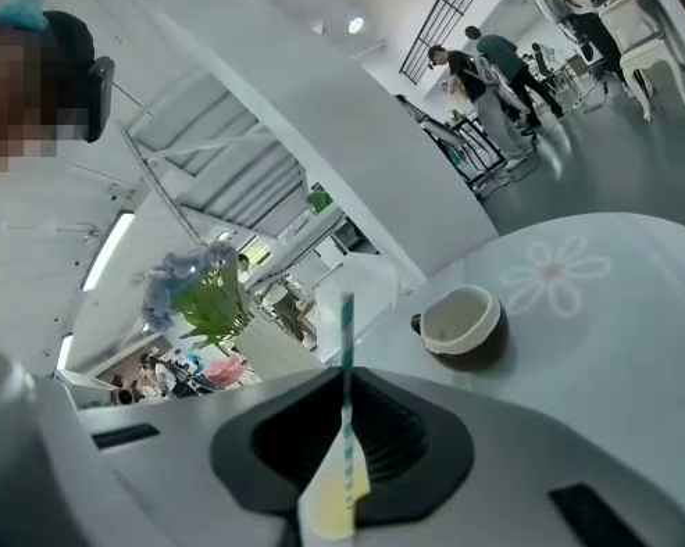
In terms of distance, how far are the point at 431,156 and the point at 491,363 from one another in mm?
455

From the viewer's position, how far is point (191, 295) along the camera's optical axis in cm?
22.1

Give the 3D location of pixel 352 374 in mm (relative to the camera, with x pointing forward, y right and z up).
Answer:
(101, 5, -51)

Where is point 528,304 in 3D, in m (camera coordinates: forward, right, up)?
(0.210, 0.233, -0.042)

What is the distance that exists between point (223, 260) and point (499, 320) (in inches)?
12.88

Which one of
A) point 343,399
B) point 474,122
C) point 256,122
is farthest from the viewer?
point 474,122

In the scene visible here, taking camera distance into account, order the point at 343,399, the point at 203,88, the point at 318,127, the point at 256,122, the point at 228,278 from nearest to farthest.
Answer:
the point at 343,399 < the point at 228,278 < the point at 318,127 < the point at 203,88 < the point at 256,122

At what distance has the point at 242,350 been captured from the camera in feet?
0.798

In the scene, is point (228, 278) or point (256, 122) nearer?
point (228, 278)

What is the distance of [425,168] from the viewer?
439 mm

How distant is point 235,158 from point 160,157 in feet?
0.976

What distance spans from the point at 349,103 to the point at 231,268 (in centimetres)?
44.7

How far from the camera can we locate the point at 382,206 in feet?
1.451

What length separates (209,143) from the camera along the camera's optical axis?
58.9 centimetres

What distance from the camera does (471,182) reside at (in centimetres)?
224.4

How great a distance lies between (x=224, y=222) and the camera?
3.545 feet

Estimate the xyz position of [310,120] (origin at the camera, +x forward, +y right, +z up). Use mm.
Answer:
(402, -74, 345)

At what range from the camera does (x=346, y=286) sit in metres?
1.438

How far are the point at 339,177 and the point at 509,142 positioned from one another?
8.176ft

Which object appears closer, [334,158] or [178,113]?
[334,158]

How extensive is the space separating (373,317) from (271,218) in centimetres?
131.3

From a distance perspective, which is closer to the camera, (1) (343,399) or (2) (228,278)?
(1) (343,399)

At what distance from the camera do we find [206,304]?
229 millimetres
